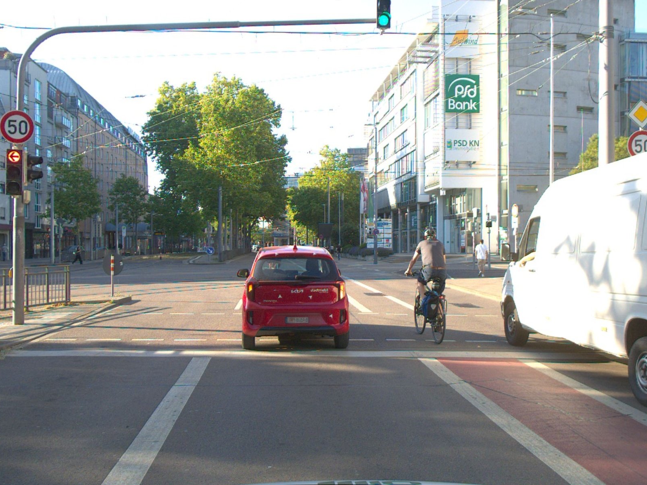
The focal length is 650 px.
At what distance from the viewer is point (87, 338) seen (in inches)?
417

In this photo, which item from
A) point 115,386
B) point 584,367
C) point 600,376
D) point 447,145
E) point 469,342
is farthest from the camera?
point 447,145

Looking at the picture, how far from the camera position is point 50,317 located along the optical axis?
13613 mm

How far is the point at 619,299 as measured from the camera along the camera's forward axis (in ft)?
23.5

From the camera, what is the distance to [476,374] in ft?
26.2

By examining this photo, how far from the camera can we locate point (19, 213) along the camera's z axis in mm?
79320

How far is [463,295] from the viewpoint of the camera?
21011 mm

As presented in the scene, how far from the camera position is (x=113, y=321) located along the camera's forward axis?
13.1 metres

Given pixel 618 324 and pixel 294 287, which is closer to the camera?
pixel 618 324

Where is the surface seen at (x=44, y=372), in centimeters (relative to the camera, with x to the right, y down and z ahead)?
(-333, 148, 786)

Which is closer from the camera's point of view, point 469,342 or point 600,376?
point 600,376

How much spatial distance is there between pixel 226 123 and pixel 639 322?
58.7m

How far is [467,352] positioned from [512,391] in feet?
8.33

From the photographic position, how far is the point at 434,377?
300 inches

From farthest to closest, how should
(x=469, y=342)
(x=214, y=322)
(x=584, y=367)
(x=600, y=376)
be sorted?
(x=214, y=322) > (x=469, y=342) > (x=584, y=367) > (x=600, y=376)

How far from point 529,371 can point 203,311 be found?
8543mm

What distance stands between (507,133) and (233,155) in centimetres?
2586

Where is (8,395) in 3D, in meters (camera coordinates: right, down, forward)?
(-3.22, 1.49, 6.76)

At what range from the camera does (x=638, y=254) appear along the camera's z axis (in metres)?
6.82

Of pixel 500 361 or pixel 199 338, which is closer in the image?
pixel 500 361

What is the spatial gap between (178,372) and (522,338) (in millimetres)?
5366

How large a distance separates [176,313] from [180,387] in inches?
307

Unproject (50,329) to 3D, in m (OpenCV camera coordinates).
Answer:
(-4.87, 1.48, 11.76)
